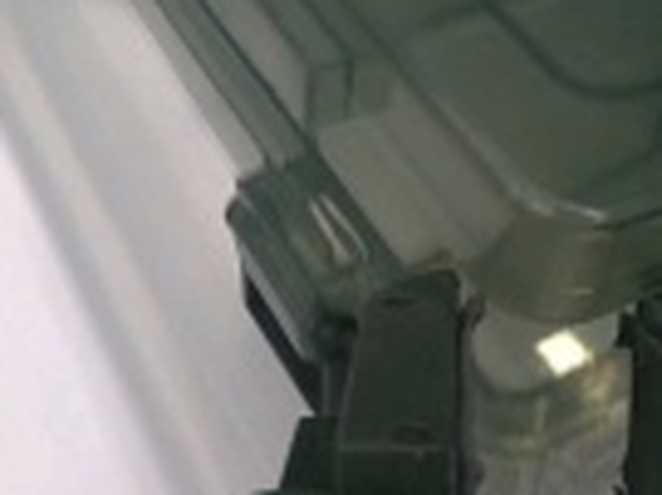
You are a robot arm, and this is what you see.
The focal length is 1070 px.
The spot at pixel (409, 75) sits 10 centimeters from the camera.
In terms of distance to the camera, between the spot at pixel (51, 409) and the spot at pixel (389, 237) the larger belongs to the spot at pixel (51, 409).
The spot at pixel (605, 169) appears at a camera distance of 9 centimeters.
From the viewpoint of this photo, the spot at pixel (281, 428) is 15 centimeters away.
Measured point to point, the spot at pixel (639, 335) and the spot at pixel (281, 428) are 7 centimeters apart.
